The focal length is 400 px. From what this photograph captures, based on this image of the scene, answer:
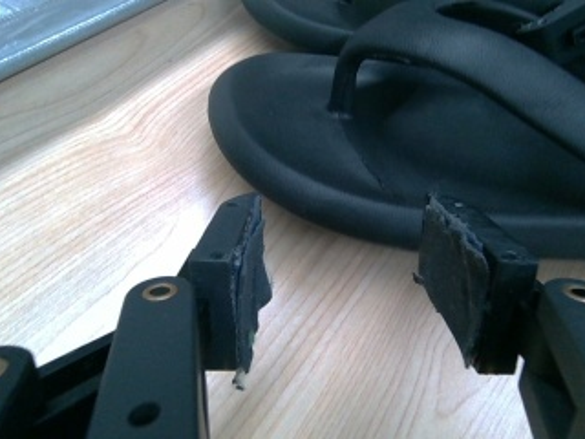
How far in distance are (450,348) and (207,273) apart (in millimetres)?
130

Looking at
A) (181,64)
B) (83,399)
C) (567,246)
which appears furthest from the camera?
(181,64)

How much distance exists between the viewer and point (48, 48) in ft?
0.628

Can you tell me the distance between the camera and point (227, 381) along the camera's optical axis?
14.3 cm

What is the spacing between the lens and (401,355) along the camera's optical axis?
0.521 feet

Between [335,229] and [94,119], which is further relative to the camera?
[94,119]

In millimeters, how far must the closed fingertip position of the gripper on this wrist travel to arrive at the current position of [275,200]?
53

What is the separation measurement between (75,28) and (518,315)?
0.225m

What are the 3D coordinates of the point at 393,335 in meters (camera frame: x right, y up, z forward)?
(0.042, -0.048, 0.162)

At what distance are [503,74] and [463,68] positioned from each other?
1.3 centimetres

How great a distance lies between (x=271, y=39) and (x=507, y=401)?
0.708 feet

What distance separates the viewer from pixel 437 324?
16.8 centimetres

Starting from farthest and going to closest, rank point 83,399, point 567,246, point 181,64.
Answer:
point 181,64
point 567,246
point 83,399

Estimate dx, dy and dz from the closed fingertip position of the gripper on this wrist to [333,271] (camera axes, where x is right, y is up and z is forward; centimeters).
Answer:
(0.5, -1.5, 5.7)

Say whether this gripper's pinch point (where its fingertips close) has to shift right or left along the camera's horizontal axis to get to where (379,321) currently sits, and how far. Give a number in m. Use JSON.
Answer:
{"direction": "right", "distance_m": 0.023}

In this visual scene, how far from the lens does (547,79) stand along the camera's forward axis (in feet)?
0.409

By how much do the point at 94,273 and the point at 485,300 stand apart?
13.6 cm

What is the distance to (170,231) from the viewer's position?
0.541ft

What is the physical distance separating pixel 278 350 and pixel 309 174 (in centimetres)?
6.9

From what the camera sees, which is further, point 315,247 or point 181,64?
point 181,64

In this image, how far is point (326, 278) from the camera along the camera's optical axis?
16.8 cm

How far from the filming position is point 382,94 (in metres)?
0.193

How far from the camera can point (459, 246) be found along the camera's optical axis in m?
0.086

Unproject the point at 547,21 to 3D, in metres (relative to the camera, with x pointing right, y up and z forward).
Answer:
(0.111, 0.086, 0.168)

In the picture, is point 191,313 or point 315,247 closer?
point 191,313

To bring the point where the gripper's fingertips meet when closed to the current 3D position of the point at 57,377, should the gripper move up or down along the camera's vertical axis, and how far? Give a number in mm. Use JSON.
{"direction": "down", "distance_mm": 18}

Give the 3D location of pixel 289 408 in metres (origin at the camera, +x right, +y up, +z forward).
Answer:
(-0.001, -0.068, 0.143)
